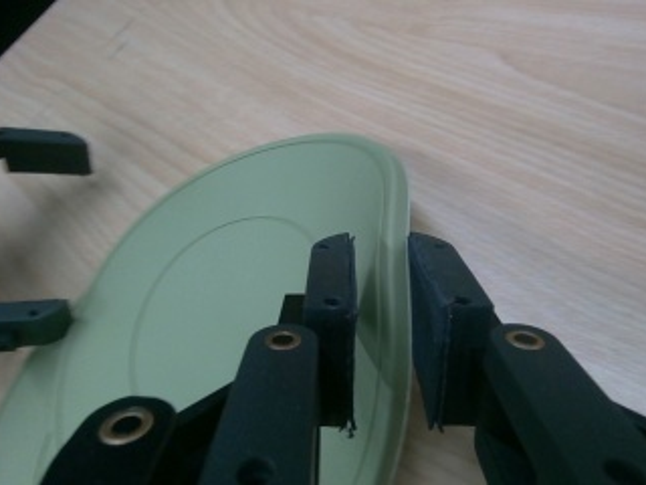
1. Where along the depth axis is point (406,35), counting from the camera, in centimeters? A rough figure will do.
20 cm
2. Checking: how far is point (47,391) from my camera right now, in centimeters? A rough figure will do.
17 cm
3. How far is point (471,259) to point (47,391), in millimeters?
169 mm
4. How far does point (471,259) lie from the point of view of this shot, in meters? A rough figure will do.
0.14 m
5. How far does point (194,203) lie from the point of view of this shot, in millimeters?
198 mm
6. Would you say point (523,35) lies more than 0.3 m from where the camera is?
No
